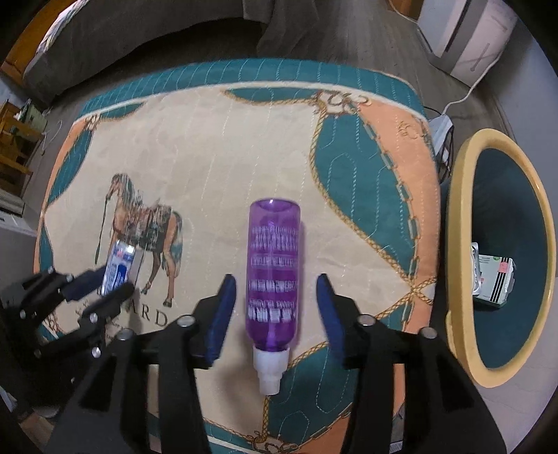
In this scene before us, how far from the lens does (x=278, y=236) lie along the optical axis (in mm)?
117

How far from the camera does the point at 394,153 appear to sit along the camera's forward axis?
147 millimetres

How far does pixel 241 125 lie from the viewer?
167 mm

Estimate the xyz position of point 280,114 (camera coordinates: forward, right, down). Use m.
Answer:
(0.163, 0.004, -0.097)

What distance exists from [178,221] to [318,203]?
0.110 meters

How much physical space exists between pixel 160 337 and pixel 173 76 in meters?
0.263

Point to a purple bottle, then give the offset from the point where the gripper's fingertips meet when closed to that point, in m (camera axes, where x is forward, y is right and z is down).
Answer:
(273, 276), offset (-0.016, -0.002, -0.011)

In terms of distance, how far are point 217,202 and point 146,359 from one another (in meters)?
0.121

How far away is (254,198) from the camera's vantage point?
0.155 m

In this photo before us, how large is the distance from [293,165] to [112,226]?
181 millimetres

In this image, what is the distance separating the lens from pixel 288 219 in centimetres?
12.0

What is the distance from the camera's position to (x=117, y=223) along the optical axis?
16.7 cm

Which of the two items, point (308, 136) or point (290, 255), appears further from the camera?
point (308, 136)

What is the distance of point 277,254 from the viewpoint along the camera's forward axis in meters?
0.116

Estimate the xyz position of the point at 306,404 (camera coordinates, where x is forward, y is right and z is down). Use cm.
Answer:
(11.4, 2.2, 12.5)

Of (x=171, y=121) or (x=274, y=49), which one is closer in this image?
(x=171, y=121)

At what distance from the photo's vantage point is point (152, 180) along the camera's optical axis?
171mm

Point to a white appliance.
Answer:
(463, 38)

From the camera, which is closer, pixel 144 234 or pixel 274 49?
pixel 144 234

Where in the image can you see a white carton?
(495, 283)
